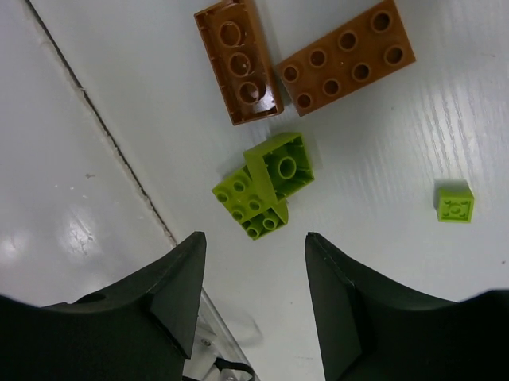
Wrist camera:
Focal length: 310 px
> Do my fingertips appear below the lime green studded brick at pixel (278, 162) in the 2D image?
yes
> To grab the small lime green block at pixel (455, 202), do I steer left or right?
right
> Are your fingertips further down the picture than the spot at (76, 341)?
no
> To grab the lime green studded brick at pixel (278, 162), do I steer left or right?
right
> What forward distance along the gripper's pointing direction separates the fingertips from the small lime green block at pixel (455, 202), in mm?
approximately 26 mm
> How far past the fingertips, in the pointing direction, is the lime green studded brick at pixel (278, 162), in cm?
approximately 5.0 cm
